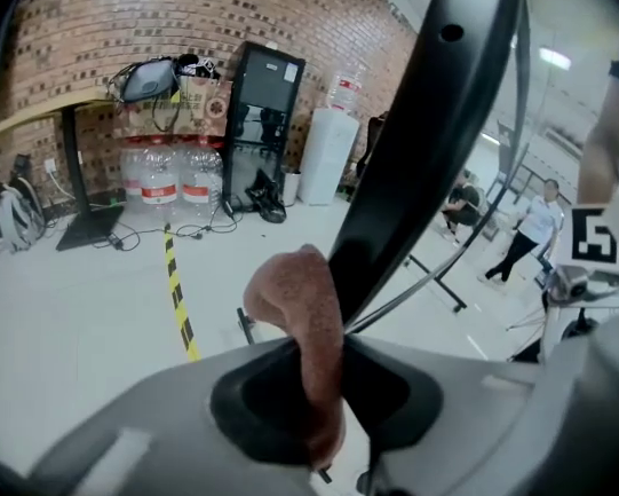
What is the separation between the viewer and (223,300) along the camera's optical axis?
2.100 feet

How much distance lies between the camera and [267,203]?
1.13 m

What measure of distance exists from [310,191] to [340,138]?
51.4 cm

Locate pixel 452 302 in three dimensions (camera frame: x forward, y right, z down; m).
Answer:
(0.995, 1.024, 0.390)

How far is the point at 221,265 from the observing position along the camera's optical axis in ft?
2.56

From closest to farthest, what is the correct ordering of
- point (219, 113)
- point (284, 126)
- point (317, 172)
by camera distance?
1. point (219, 113)
2. point (284, 126)
3. point (317, 172)

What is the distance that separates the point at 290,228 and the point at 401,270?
0.85 meters

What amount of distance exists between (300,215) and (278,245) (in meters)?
0.46

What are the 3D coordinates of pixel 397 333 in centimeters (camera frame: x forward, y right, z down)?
(71.5, 41.6, 40.7)

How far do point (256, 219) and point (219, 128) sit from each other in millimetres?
608

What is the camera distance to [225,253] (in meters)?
0.85

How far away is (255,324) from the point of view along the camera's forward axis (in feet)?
1.97

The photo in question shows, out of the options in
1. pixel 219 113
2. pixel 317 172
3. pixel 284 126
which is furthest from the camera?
pixel 317 172

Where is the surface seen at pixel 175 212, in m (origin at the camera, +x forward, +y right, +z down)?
(0.893, -0.799, -0.216)

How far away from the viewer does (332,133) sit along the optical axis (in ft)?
4.00

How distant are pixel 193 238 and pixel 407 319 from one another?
123.0cm

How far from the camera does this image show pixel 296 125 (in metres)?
1.37

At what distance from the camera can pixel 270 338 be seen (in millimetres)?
574

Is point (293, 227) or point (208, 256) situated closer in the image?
point (208, 256)

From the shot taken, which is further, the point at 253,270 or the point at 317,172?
the point at 317,172

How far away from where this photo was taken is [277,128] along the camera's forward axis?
943 millimetres

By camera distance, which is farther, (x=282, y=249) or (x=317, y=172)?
(x=317, y=172)

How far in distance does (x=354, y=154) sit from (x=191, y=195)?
5.995 feet
